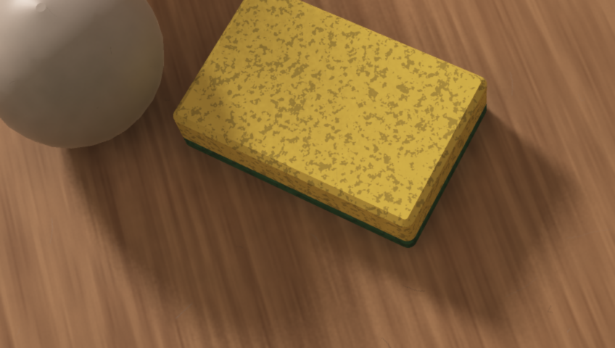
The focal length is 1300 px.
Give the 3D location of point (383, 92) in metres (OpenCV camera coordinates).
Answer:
(0.026, -0.028, 0.452)

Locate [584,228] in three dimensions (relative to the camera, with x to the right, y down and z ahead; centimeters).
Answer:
(9.6, 1.9, 44.9)

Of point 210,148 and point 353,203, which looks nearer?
point 353,203

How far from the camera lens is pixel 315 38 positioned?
463 mm

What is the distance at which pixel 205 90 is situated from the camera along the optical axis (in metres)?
0.460

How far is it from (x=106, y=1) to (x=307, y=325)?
129 mm

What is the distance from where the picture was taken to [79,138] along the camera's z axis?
1.472 feet

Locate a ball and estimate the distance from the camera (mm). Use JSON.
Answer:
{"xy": [77, 68], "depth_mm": 430}

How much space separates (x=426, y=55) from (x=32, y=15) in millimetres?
136

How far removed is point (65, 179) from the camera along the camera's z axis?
0.480m

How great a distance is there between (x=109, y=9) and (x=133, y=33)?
0.037 feet

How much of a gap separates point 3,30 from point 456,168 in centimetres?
16.4

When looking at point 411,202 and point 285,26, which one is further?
point 285,26

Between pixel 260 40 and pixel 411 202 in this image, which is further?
pixel 260 40

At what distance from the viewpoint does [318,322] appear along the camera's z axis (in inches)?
17.62

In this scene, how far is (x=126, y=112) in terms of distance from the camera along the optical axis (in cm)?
44.9

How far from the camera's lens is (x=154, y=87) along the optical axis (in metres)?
0.457

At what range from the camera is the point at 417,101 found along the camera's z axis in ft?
1.472
